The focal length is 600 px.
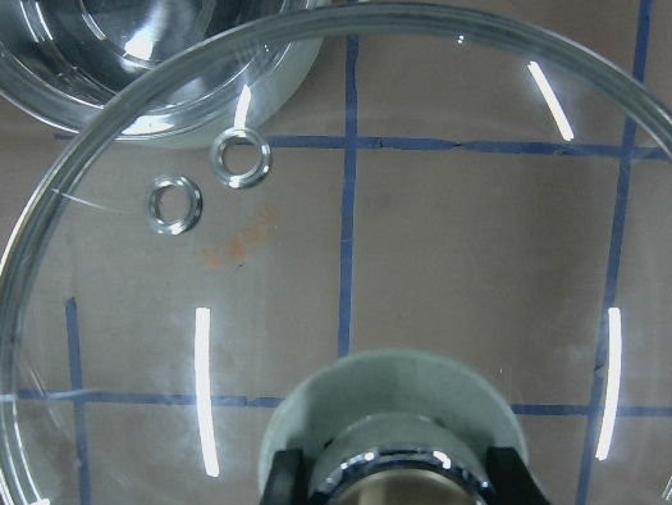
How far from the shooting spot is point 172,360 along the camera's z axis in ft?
1.65

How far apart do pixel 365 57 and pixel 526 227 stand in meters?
0.20

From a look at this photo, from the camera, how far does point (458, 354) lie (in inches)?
21.24

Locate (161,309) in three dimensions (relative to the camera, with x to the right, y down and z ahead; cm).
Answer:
(-14.2, 4.7, 49.0)

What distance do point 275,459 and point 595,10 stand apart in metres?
0.48

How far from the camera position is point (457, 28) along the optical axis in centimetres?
17.1

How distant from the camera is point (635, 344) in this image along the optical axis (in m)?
0.53

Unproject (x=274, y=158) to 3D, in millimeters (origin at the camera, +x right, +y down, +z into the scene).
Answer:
(-52, -80, 511)

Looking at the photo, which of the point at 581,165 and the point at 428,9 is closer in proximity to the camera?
the point at 428,9

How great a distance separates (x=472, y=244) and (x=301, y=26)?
14.93 inches

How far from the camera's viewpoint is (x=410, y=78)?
0.50 metres

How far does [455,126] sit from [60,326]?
0.37 m

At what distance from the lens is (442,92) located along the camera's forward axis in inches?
19.62

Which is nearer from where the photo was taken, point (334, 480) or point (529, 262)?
point (334, 480)

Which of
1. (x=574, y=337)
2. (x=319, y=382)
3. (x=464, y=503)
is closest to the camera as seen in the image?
(x=464, y=503)

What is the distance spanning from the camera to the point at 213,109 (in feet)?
1.17

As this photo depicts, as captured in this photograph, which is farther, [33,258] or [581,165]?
[581,165]

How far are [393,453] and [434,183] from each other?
40.1 centimetres

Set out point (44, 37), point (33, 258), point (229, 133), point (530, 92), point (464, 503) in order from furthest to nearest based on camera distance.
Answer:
point (530, 92) > point (44, 37) > point (229, 133) > point (33, 258) > point (464, 503)

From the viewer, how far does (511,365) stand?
0.54 m

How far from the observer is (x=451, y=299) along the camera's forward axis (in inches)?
20.88

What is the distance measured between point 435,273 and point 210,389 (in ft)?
0.74

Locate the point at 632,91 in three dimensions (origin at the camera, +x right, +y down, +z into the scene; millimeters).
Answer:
(86, -47, 172)
